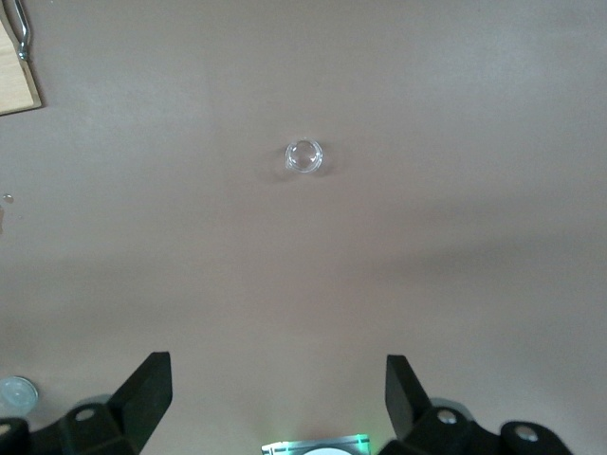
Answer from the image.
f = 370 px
between the surface at (x=404, y=348) and the surface at (x=452, y=123) which is further from camera
surface at (x=404, y=348)
Give me the depth of the surface at (x=488, y=295). Measure in meters.
0.598
Which is farther from the spot the photo was taken from, the surface at (x=548, y=19) or the surface at (x=26, y=282)?
surface at (x=26, y=282)
From this vantage point, how far off is the surface at (x=110, y=259), in meters?
0.577
From the surface at (x=26, y=282), how far is the surface at (x=488, y=295), in meters?
0.751
Find the distance between the surface at (x=404, y=348) and the surface at (x=321, y=116). Measure in meters.
0.402
